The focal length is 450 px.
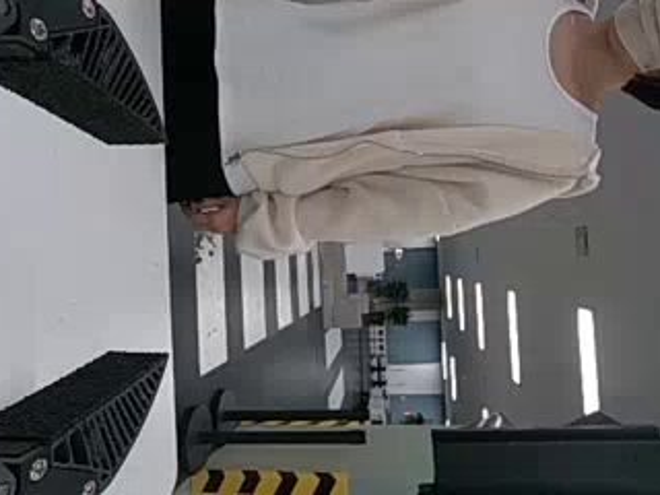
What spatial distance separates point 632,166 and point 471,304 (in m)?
6.71

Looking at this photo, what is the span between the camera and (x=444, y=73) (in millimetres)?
645

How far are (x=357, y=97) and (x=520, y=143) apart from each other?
250mm

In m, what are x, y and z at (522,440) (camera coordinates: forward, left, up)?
(1.458, -0.626, -0.627)

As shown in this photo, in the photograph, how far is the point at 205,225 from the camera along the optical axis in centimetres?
80.3

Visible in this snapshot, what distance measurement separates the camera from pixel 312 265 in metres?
5.93

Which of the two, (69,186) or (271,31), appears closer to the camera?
(69,186)

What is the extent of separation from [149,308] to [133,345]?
5.7cm

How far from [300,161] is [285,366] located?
12.477 feet

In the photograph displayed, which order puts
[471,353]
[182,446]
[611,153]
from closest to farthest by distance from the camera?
[182,446] < [611,153] < [471,353]

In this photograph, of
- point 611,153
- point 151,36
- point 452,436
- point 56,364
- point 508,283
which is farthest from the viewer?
point 508,283

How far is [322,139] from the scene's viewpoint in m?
0.68

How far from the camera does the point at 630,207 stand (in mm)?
3079

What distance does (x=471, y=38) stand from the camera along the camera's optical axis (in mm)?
644

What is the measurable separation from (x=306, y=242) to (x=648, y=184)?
2.95 metres

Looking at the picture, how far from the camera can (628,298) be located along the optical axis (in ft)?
10.34

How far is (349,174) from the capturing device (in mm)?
714

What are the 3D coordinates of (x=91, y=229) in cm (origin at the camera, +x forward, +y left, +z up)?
(47.7, 25.7, 1.9)

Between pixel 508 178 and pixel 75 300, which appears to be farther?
pixel 508 178

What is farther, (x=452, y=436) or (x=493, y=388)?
(x=493, y=388)

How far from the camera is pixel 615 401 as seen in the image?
11.130ft

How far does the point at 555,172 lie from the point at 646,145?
9.145 feet

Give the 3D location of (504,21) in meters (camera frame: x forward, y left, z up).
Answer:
(0.656, -0.256, 0.332)
